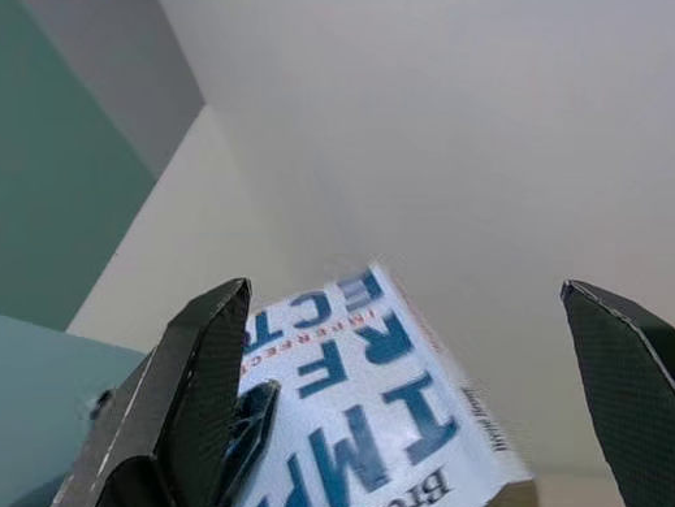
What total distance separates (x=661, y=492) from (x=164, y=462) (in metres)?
0.07

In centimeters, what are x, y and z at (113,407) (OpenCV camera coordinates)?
(-3.0, 2.1, 7.5)

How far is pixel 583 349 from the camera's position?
105mm

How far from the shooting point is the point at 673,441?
0.07 metres

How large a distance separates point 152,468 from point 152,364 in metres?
0.02

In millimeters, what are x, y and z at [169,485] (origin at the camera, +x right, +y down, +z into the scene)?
(-21, 30, 71)

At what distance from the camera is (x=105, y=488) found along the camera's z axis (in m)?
0.07

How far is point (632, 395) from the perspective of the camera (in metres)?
0.08

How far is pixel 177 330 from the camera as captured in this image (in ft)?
0.29

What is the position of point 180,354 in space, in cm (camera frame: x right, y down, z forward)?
(-2.4, 1.5, 8.2)

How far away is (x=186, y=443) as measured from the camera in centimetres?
7.6

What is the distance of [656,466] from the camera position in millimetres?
78

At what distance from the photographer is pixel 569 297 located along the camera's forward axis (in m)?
0.11

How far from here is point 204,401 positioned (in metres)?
0.08
